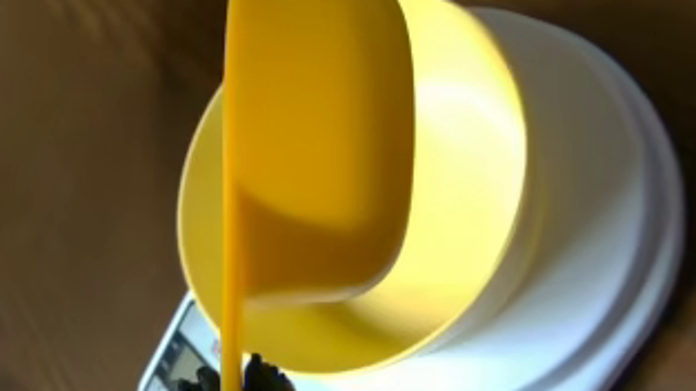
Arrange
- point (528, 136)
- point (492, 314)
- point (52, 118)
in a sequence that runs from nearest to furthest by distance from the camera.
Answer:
point (528, 136)
point (492, 314)
point (52, 118)

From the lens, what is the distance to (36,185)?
0.44 meters

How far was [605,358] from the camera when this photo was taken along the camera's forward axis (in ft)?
0.73

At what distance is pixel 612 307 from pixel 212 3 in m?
0.28

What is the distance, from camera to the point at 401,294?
23.4cm

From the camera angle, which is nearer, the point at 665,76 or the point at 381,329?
the point at 381,329

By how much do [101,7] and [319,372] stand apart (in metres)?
0.35

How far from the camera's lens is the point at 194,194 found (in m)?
0.25

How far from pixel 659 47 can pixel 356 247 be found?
0.20 meters

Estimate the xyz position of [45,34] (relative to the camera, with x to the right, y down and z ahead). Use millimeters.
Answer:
(-217, -116, 488)

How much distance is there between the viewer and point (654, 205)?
0.22 m

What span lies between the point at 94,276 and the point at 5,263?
9.2 centimetres

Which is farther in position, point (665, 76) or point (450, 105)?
point (665, 76)

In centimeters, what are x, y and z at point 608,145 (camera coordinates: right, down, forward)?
(7.3, -1.5, 22.5)

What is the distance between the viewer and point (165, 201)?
1.223 feet

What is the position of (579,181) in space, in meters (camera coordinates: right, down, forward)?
(0.065, -0.004, 0.224)

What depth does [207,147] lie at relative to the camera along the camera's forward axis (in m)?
0.25

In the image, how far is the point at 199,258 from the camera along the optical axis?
0.781 ft

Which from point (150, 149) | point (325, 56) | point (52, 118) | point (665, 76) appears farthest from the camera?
point (52, 118)

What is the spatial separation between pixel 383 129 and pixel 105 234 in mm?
317

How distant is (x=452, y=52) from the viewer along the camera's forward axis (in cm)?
21.8

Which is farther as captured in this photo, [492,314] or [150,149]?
[150,149]
